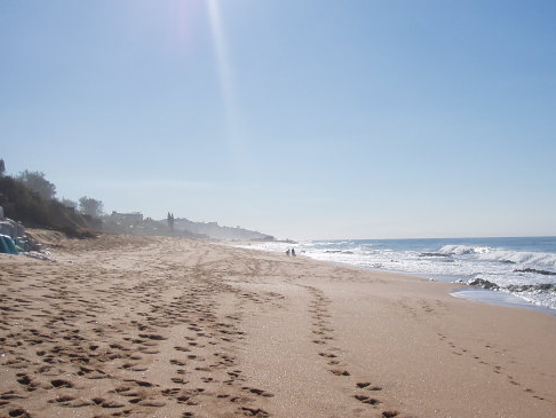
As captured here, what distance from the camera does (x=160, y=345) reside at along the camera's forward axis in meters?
4.99

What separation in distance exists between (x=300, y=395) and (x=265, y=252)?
1291 inches

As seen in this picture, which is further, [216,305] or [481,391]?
[216,305]

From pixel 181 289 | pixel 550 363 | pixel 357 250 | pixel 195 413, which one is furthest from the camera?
pixel 357 250

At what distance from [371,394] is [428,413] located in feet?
1.98

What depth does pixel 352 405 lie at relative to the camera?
3478mm

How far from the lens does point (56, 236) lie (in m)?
26.1

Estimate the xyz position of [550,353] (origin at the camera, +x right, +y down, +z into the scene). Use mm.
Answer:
(4517, 2394, 5939)

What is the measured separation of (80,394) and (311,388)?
6.89 feet

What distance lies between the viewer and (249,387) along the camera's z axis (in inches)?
150

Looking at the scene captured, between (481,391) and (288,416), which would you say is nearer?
(288,416)

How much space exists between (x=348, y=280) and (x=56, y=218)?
987 inches

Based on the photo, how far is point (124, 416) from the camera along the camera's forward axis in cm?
304

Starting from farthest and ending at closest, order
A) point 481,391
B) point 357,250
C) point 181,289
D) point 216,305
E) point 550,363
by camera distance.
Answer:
point 357,250 → point 181,289 → point 216,305 → point 550,363 → point 481,391

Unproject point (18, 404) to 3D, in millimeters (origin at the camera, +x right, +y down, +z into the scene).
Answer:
(-1996, 1526, 3097)

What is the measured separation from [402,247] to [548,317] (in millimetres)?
63981

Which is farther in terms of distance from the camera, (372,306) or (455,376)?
(372,306)

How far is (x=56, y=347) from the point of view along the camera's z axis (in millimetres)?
4496

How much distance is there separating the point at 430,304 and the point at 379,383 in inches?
282

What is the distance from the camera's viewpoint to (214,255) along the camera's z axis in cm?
2474

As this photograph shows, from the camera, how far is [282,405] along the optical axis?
3.41m

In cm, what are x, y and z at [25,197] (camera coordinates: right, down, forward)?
(-1757, -68, 2886)

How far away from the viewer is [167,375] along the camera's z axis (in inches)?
158
